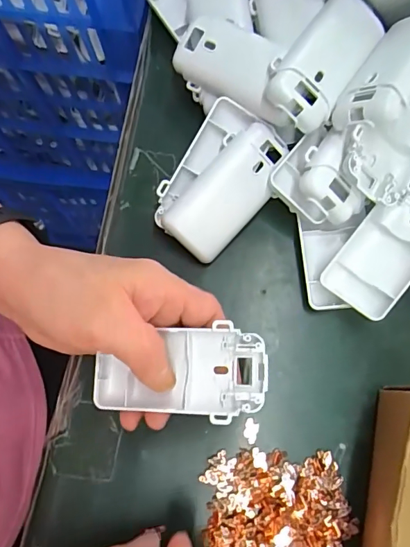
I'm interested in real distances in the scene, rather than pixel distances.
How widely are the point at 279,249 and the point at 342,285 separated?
0.05 metres

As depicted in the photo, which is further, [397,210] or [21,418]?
[21,418]

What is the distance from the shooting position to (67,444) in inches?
10.91

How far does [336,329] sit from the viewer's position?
0.29m

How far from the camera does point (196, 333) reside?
0.806 ft

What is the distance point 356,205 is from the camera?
27.4 cm

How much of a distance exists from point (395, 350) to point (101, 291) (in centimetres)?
19.2

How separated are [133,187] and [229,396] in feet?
0.53

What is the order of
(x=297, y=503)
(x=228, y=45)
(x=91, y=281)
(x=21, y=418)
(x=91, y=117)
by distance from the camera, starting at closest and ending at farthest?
(x=91, y=281), (x=297, y=503), (x=228, y=45), (x=21, y=418), (x=91, y=117)

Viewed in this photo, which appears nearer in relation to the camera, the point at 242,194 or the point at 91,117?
the point at 242,194

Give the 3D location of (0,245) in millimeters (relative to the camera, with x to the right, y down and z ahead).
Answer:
(-110, -15, 244)

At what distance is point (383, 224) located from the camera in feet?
0.91

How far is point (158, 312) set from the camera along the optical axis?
0.783 feet

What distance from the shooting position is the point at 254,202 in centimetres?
29.3

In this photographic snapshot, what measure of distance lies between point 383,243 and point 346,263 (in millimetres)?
26

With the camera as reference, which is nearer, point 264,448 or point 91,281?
point 91,281

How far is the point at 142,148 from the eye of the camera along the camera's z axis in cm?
32.3

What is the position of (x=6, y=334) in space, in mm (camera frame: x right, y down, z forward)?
(-175, 54, 398)

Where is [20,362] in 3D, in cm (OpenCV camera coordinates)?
(-16.3, 7.9, 40.0)

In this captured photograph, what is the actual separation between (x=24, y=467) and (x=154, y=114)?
0.987 ft

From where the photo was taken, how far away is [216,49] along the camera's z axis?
0.29m

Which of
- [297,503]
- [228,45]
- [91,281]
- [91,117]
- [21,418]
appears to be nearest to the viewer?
[91,281]

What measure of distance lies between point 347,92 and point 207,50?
9.5 cm
